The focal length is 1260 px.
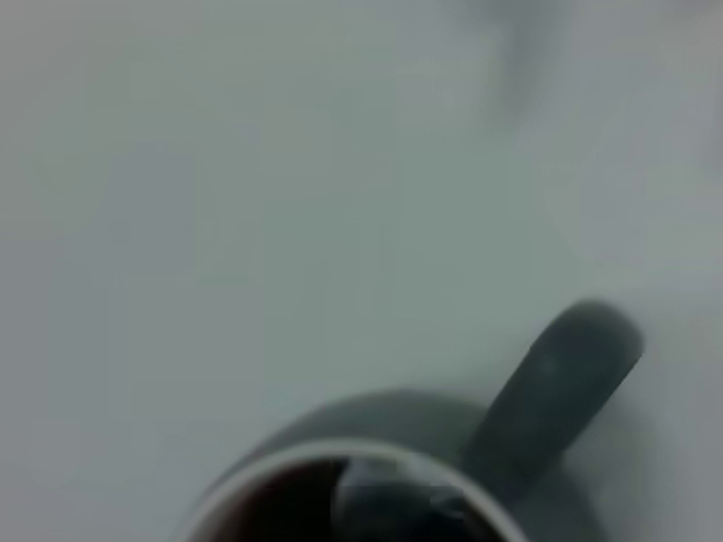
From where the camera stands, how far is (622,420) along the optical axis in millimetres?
303

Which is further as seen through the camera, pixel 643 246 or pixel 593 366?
pixel 643 246

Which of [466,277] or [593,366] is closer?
[593,366]

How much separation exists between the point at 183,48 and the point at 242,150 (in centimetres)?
3.2

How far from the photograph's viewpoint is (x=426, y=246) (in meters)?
0.32

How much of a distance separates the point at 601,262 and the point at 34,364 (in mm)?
150

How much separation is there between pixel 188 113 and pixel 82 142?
3.1 centimetres

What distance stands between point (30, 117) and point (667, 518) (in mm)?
192

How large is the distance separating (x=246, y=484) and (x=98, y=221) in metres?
0.12

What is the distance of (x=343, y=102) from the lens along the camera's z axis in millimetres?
321

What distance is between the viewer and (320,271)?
32.0 centimetres

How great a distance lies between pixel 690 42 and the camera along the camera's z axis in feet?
1.00

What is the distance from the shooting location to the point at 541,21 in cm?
31.2

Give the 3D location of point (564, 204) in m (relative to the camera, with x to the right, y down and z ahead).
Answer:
(0.048, -0.016, 0.308)

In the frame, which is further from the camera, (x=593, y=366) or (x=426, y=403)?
(x=426, y=403)

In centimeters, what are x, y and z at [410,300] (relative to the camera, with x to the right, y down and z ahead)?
(1.2, 0.7, 31.4)

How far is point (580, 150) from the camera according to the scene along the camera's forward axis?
30.8 centimetres

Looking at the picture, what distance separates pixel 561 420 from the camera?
24.8 centimetres

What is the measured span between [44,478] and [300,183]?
0.345 ft

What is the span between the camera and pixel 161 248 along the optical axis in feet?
1.08

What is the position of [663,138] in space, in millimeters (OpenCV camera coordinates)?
(70, -31, 304)
